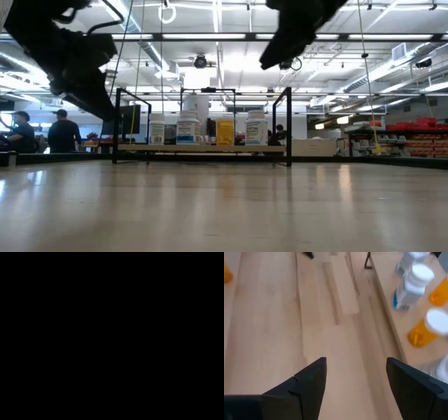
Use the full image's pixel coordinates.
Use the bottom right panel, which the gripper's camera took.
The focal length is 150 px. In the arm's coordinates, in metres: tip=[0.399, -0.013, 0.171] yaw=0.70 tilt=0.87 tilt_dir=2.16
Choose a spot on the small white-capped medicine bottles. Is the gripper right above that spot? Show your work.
Small white-capped medicine bottles: at (428, 327)
Going straight down, the gripper lands at: (337, 397)
Gap right in the picture: about 0.130 m
Gap up in the picture: about 0.091 m
Picture right, in the arm's axes = (cos(yaw), sin(yaw)) = (cos(0.70), sin(0.70)) = (0.765, 0.644)
Picture up, in the arm's axes = (-sin(yaw), cos(yaw)) = (-0.644, 0.765)
Move = gap right * picture right + gap up * picture up = 0.130 * (0.765, 0.644) + 0.091 * (-0.644, 0.765) = (0.041, 0.153) m
Goal = tip + move = (0.399, -0.013) + (0.041, 0.153) = (0.440, 0.140) m
Length of the move = sqrt(0.041^2 + 0.153^2) = 0.158 m
Lined up (within 0.02 m)? 0.158 >= 0.02, so no
